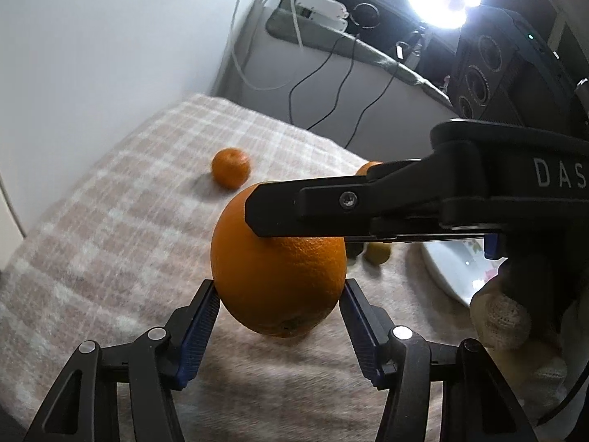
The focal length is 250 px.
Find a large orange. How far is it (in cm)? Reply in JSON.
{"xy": [279, 285], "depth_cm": 9.1}
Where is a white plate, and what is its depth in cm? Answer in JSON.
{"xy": [459, 267], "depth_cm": 29.1}
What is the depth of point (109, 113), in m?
0.21
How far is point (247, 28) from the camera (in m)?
0.51
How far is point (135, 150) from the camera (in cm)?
23.3
